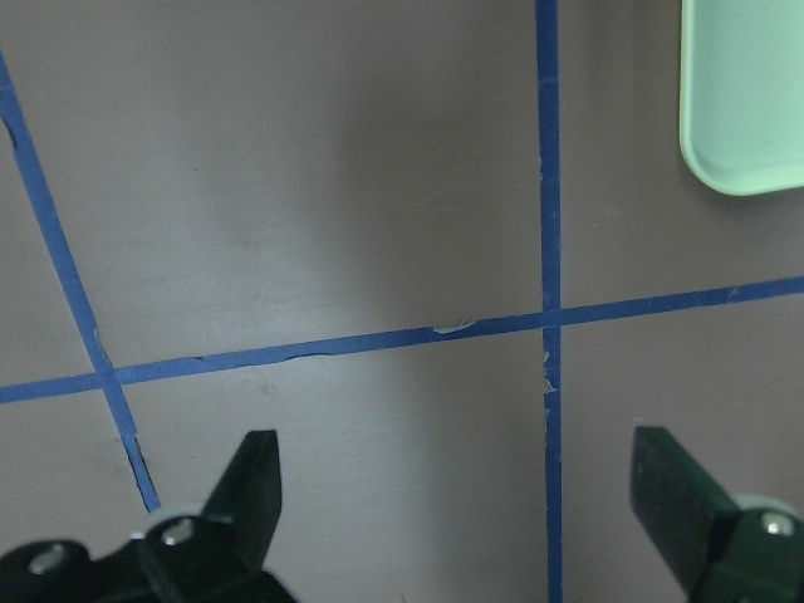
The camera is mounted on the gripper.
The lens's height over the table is 282 mm.
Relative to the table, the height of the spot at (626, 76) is 0 mm.
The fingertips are 151 mm off the table.
